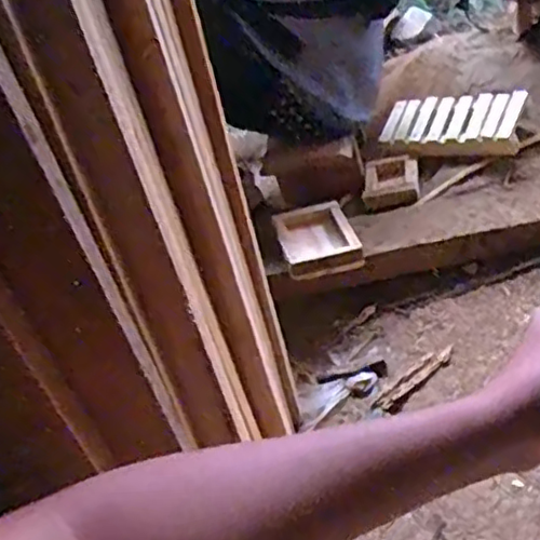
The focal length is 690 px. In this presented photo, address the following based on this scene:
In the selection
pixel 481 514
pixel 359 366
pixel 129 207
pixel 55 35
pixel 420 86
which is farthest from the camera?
pixel 420 86

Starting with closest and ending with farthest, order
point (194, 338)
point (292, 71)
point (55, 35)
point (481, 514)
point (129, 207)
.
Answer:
1. point (55, 35)
2. point (129, 207)
3. point (194, 338)
4. point (481, 514)
5. point (292, 71)

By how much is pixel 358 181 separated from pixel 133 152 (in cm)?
86.8

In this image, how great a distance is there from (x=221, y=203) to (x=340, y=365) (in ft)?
1.582

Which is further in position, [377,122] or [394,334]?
[377,122]

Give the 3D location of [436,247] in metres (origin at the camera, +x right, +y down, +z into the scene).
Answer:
(0.288, -0.038, 1.159)

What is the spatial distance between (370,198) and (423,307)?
0.271 m

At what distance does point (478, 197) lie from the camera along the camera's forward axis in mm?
1238

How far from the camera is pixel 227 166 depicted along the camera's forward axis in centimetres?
80.7

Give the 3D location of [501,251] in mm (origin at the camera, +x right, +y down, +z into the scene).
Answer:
(407, -33, 1167)

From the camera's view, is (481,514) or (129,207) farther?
(481,514)

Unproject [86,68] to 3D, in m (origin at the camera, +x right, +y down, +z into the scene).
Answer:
(-0.108, -0.120, 0.430)

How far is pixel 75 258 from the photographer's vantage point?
0.411 metres

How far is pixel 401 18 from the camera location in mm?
1801

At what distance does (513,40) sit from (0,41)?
1.290 m

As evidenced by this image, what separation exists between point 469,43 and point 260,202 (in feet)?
1.976

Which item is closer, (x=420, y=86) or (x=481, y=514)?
(x=481, y=514)

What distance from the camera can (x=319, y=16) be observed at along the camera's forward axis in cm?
114.9

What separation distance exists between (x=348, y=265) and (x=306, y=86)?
323mm

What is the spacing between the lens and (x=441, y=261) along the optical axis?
1.167m

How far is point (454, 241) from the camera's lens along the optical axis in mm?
1169

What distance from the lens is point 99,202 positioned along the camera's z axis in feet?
1.517

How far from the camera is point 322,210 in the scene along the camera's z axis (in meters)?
1.183
